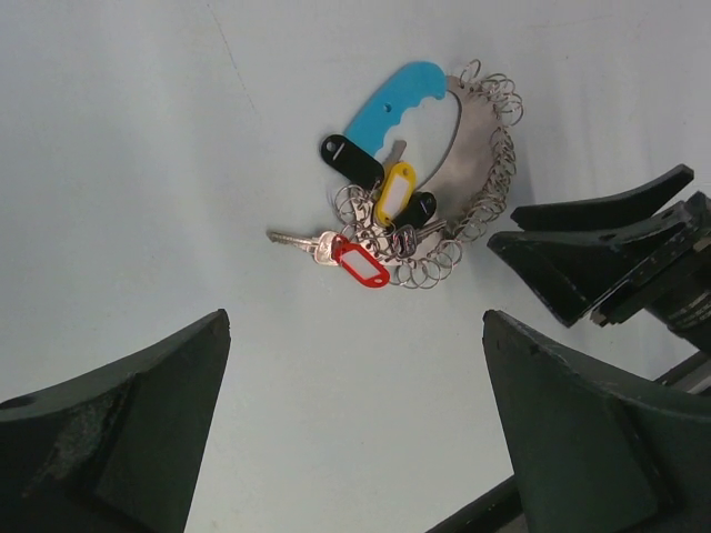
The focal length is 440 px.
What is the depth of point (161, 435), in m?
0.100
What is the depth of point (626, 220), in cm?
32.0
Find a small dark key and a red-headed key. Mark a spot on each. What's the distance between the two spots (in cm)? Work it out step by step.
Small dark key: at (341, 154), depth ≈ 29.4 cm
Red-headed key: at (351, 255), depth ≈ 30.4 cm
Offset across the image ≈ 6.8 cm
Depth offset = 30.4 - 29.4 = 1.0 cm
Distance = √(offset across the image² + depth offset²) = √(6.8² + 1.0²) = 6.9 cm
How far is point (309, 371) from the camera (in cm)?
29.9
